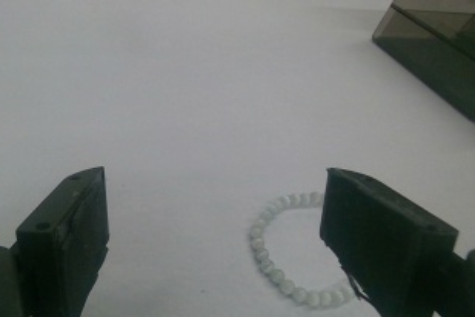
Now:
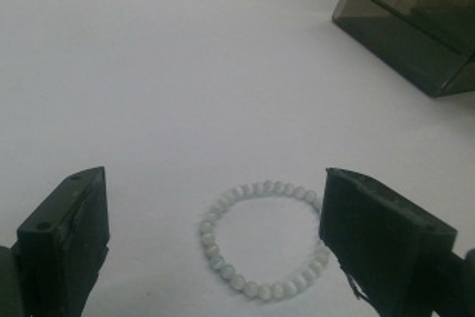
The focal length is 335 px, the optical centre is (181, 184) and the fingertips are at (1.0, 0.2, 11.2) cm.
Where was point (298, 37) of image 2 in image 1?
[339, 55]
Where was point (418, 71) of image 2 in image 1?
[460, 95]
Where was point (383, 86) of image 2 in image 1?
[423, 108]
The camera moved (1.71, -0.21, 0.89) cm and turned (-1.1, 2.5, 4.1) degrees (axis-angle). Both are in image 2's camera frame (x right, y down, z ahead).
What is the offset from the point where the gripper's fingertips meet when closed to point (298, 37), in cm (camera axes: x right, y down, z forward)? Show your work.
Same point in image 1: (339, 55)
Lens distortion: small
Without the rotation = (339, 55) rotated by (1.1, -2.5, -4.1) degrees = (313, 40)
Parallax in x = 313 - 298 = 15 px
Pixels from centre = 313 - 181 = 132 px
Depth = (focal length × move right - pixels from centre × move ahead) / parallax = (335 × 1.71 - 132 × 0.89) / 15 = (572.85 - 117.48) / 15 = 455.37 / 15 = 30.4 cm
Right of the camera ≈ 10.7 cm
Down from the camera ≈ -13.5 cm
From the fingertips = (right, down, depth) - fingertips = (10.7, -13.5, 30.4) - (1.0, 0.2, 11.2) = (9.7, -13.7, 19.2) cm
Would closing now pinch that exact spot? no
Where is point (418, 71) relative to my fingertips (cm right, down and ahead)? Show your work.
Same point in image 1: (460, 95)
Lens distortion: small
Without the rotation = (460, 95) rotated by (1.1, -2.5, -4.1) degrees = (431, 73)
Parallax in x = 431 - 418 = 13 px
Pixels from centre = 431 - 181 = 250 px
Depth = (focal length × move right - pixels from centre × move ahead) / parallax = (335 × 1.71 - 250 × 0.89) / 13 = (572.85 - 222.5) / 13 = 350.35 / 13 = 27.0 cm
Right of the camera ≈ 19.4 cm
Down from the camera ≈ -9.2 cm
From the fingertips = (right, down, depth) - fingertips = (19.4, -9.2, 27.0) - (1.0, 0.2, 11.2) = (18.4, -9.4, 15.8) cm
Would closing now pinch that exact spot? no
